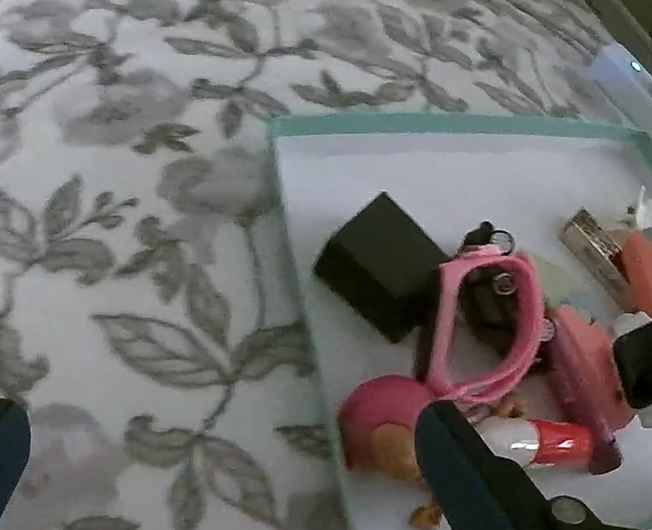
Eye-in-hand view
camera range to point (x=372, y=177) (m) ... 0.262
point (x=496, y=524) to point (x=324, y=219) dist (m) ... 0.181
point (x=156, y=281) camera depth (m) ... 0.210
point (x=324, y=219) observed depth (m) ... 0.243
